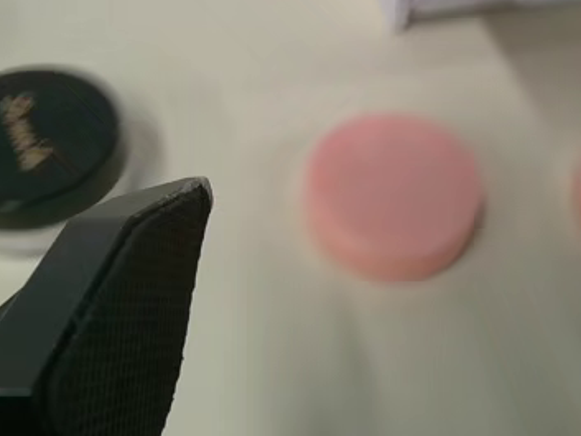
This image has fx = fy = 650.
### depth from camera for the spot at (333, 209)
Around 191 mm

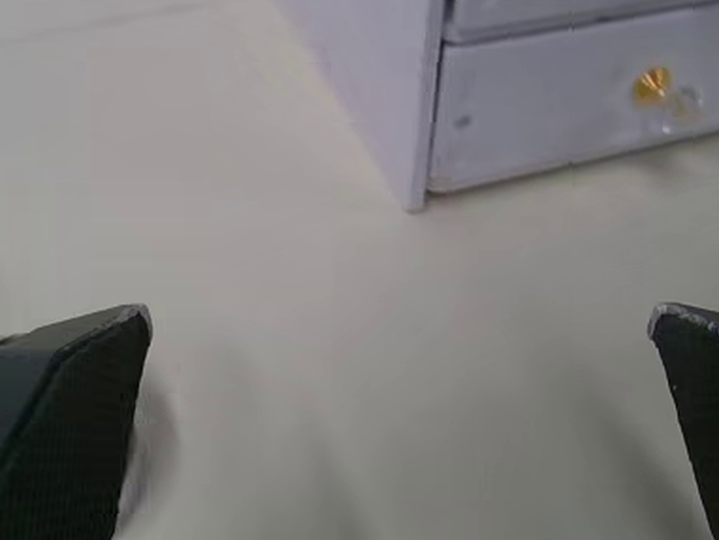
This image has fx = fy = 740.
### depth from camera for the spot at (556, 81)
Around 226 mm

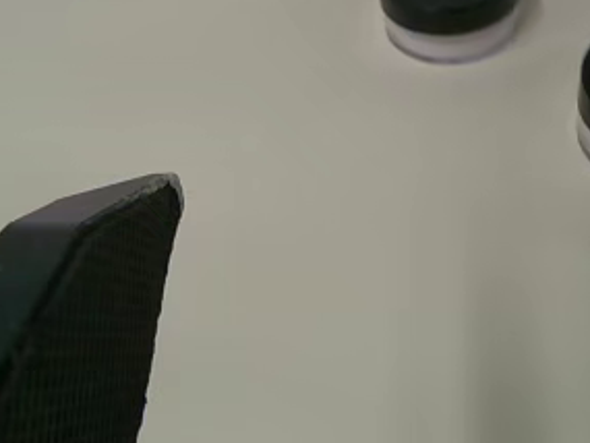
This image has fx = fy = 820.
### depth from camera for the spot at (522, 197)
Around 246 mm

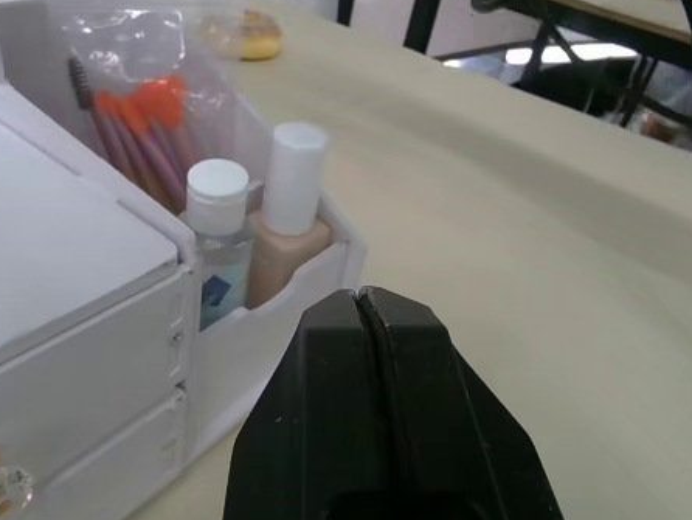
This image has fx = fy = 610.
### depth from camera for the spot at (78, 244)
Around 169 mm

